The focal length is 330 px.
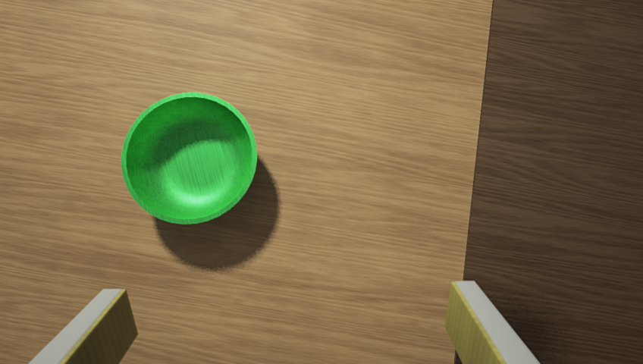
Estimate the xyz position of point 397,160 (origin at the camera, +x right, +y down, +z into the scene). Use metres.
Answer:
(0.055, -0.016, 0.236)

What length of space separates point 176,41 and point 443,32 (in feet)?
0.658

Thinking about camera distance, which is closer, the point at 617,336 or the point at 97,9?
the point at 97,9

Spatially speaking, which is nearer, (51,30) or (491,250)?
(51,30)

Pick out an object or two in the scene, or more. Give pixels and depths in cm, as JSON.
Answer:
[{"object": "bowl", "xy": [189, 158], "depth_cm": 22.7}]

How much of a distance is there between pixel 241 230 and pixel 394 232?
0.106 m

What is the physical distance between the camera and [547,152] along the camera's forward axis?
932mm

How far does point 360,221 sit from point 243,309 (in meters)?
0.098

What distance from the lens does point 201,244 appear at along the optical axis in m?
0.224

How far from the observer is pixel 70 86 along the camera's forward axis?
0.236 m

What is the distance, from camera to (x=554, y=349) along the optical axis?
2.833 ft

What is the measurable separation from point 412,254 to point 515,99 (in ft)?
3.036

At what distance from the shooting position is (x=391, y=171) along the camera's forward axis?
0.234 meters

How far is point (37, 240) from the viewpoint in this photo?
8.71 inches

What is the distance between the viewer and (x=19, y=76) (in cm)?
23.5

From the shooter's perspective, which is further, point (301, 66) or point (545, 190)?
point (545, 190)

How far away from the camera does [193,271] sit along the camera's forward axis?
22.1 centimetres

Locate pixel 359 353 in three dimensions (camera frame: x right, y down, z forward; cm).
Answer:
(2.5, 11.4, 21.8)
